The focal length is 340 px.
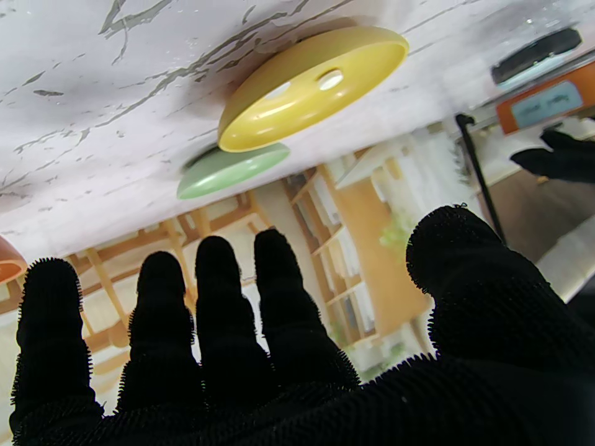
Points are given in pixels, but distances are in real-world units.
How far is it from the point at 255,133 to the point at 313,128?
0.125 m

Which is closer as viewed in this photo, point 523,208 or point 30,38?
point 30,38

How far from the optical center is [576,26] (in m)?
0.365

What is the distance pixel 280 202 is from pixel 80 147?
522 mm

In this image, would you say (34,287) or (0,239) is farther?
(0,239)

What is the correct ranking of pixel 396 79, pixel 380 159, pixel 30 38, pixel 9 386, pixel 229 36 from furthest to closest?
pixel 380 159 → pixel 9 386 → pixel 396 79 → pixel 229 36 → pixel 30 38

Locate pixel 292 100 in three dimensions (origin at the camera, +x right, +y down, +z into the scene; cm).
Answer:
(-0.4, -7.0, 19.7)

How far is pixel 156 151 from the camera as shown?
19.0 cm

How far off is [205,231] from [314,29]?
19.12 inches

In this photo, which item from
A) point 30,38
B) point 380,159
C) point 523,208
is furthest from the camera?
point 523,208

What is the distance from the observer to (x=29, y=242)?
0.260 meters

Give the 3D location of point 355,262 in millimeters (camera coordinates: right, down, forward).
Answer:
(121, 86, 758)

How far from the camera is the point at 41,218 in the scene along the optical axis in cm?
21.5

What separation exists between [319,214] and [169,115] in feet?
1.858

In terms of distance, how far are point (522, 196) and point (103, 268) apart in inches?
72.56

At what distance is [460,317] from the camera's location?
0.224 ft

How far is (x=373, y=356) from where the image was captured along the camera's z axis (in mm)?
783

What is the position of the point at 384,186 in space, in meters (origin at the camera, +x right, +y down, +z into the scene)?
(0.199, -0.085, 0.822)

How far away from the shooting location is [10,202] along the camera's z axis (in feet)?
0.546

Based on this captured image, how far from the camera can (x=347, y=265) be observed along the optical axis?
748mm

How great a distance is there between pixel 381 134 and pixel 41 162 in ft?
1.542

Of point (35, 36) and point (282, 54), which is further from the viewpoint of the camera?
point (282, 54)

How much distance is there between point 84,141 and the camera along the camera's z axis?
0.459ft
